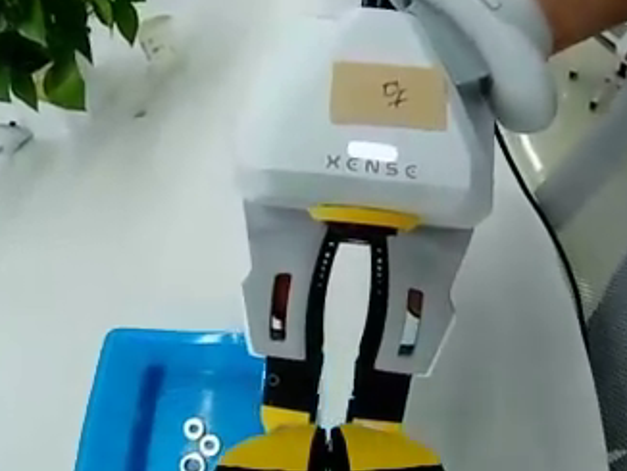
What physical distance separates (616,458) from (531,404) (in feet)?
0.427

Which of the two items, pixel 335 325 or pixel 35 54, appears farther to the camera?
pixel 35 54

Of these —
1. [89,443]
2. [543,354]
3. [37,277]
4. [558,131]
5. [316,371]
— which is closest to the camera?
[316,371]

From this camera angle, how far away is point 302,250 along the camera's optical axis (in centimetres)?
15.1

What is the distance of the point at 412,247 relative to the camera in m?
0.143

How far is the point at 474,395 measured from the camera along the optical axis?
0.248m

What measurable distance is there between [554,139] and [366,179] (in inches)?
73.63

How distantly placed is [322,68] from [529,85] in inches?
1.89

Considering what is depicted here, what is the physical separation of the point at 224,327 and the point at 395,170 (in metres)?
0.253

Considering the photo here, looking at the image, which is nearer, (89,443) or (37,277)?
(89,443)

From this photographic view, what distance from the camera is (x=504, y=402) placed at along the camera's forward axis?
0.790 ft

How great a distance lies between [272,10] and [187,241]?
63.0cm

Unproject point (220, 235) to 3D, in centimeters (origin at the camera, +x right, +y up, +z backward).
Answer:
(-8.5, 0.0, -36.4)

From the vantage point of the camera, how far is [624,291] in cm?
27.8

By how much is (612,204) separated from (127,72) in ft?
2.472

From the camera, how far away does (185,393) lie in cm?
26.7

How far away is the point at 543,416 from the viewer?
0.229m

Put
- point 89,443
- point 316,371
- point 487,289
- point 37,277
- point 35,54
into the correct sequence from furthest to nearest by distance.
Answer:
point 35,54
point 37,277
point 487,289
point 89,443
point 316,371

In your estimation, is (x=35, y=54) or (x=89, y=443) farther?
(x=35, y=54)

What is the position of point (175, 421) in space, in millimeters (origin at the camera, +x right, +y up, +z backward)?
(-98, -130, -253)

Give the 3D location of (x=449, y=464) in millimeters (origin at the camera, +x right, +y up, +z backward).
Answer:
(86, -147, -220)

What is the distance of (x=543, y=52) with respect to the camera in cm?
7.9

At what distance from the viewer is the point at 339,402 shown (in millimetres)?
257
